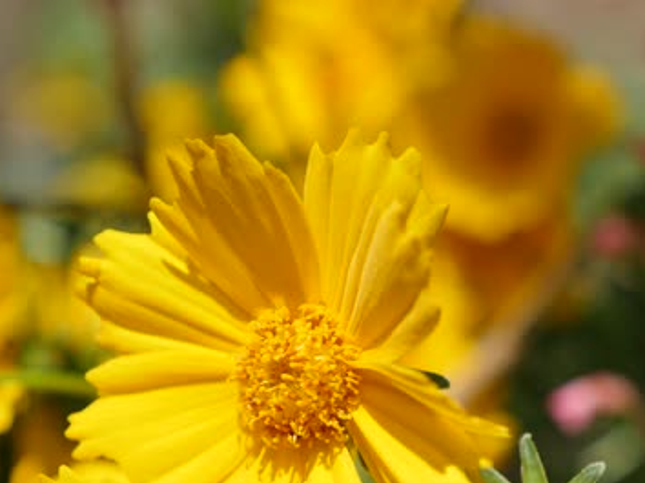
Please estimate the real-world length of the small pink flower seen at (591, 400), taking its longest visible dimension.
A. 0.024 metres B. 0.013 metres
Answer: B
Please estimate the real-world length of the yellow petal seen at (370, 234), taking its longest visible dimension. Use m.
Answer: 0.020 metres
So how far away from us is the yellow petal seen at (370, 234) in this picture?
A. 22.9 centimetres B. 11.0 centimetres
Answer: A
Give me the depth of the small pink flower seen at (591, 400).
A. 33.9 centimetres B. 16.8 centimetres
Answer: A
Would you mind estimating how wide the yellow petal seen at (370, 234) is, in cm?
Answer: 1.2 centimetres
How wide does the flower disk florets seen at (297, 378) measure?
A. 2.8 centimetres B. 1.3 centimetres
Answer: B
